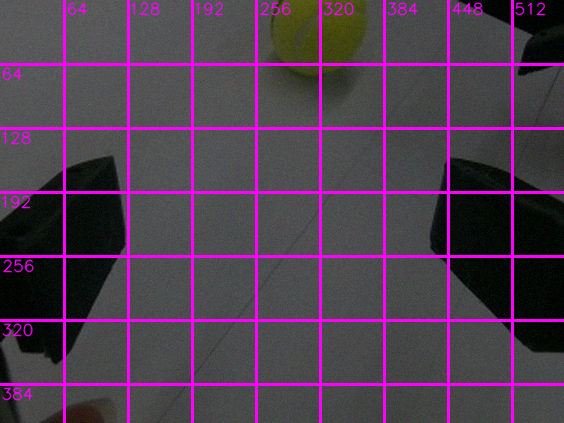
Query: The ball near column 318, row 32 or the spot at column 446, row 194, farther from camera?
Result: The farther one is the ball near column 318, row 32.
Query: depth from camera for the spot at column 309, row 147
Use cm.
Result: Somewhere near 25.7 cm.
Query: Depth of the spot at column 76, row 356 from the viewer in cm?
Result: That's 16.5 cm.
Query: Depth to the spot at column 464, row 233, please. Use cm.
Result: 9.2 cm, roughly.
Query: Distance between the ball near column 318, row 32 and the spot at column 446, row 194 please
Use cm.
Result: About 18.4 cm.
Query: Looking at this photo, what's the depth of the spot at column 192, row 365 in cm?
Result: Estimated at 17.4 cm.
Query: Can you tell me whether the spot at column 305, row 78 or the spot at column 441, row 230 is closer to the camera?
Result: I'd say the spot at column 441, row 230.
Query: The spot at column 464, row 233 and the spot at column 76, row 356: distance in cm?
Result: My estimate is 16.4 cm.
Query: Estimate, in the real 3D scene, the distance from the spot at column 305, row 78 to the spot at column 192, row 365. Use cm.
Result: Roughly 21.6 cm.
